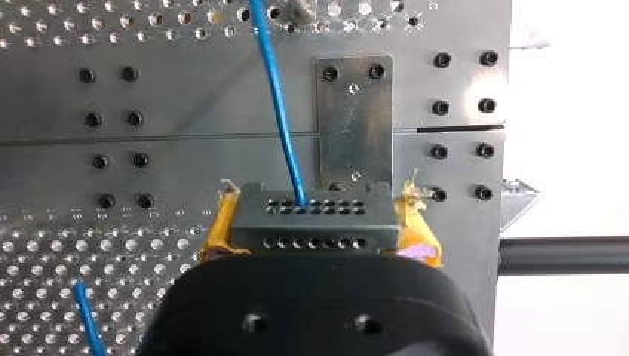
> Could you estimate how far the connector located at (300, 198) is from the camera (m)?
I'd estimate 0.120 m.
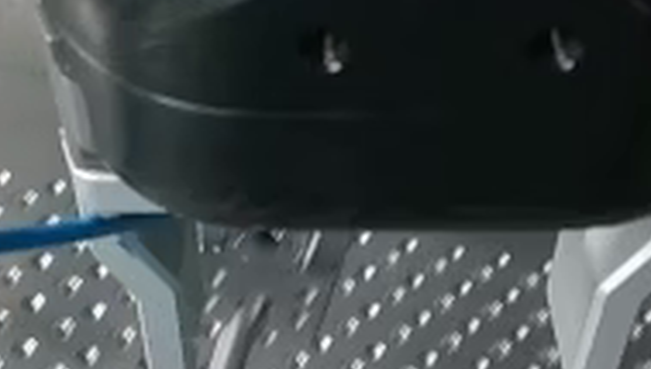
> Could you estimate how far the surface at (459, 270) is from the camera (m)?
I'd estimate 0.416 m.
